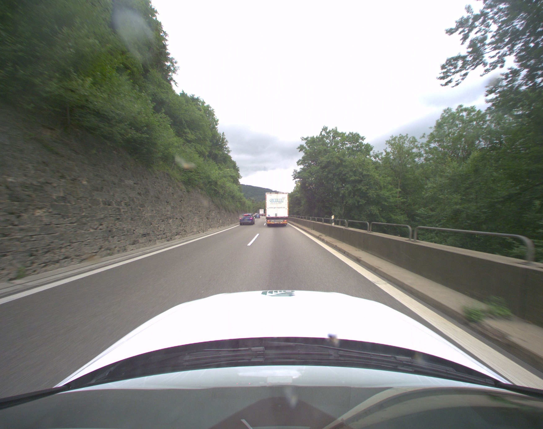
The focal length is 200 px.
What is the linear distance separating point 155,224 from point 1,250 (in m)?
6.04

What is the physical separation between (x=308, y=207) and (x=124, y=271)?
43074mm

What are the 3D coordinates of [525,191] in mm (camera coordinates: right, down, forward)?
(12186, -1029, 9892)

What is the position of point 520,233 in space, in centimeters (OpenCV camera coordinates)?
(1318, 108, 1093)

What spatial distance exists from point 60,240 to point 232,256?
4918 millimetres

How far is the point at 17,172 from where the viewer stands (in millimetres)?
5212

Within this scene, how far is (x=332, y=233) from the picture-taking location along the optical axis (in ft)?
39.3

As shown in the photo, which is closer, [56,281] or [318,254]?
[56,281]

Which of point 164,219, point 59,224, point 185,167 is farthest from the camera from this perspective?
point 185,167

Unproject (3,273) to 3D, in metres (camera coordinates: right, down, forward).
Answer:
(-5.98, 1.31, 4.47)

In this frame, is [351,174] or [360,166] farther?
[360,166]

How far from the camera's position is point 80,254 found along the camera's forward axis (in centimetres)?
625

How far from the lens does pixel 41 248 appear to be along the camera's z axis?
5297mm

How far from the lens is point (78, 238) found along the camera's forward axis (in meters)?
6.29

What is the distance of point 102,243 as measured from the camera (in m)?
7.14

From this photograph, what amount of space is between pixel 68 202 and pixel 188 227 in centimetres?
799

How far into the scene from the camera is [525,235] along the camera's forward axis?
10.3 meters

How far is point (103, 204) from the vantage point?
25.0 ft

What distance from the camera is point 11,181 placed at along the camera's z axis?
5042 millimetres

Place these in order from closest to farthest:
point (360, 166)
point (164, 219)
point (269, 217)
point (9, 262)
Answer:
1. point (9, 262)
2. point (164, 219)
3. point (269, 217)
4. point (360, 166)

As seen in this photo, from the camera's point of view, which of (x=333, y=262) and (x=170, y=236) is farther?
(x=170, y=236)

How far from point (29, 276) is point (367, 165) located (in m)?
26.0

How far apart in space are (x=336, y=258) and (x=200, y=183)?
13991mm
